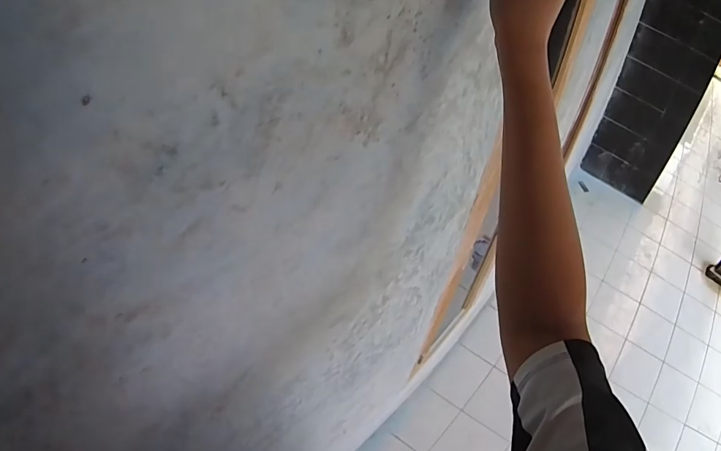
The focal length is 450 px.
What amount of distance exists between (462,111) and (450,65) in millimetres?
105

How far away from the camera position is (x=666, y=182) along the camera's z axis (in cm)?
322.3

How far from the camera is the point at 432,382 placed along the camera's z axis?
2158 mm

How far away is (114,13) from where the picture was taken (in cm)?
14.2

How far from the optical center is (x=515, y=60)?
1.042ft

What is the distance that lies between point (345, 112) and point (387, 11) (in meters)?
0.08

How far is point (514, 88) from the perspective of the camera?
1.086ft

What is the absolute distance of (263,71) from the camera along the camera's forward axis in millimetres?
233

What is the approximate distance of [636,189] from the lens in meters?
2.96

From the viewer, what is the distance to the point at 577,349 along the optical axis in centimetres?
34.5

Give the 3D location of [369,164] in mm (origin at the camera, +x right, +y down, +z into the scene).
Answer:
(8, -54, 399)

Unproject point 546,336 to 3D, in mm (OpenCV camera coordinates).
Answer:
(157, 100, 357)

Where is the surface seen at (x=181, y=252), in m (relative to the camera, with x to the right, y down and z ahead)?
(-0.110, 0.019, 0.265)

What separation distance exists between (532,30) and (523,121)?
73 mm

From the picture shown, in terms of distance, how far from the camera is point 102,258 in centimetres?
21.3
